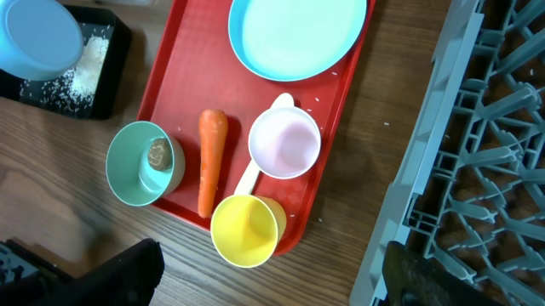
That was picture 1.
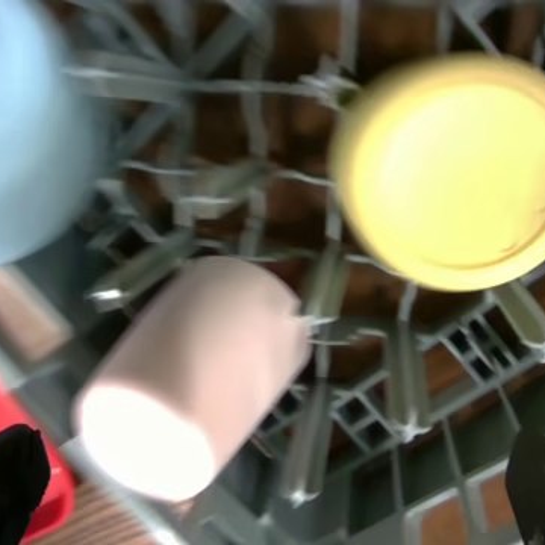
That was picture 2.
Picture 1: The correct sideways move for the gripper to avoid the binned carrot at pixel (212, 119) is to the right.
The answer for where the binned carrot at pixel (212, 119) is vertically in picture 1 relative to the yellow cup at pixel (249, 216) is up.
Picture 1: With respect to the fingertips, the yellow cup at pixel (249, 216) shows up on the left side of the frame.
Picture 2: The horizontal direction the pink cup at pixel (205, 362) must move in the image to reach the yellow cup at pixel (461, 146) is right.
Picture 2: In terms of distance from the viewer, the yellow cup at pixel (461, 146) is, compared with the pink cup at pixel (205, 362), closer.
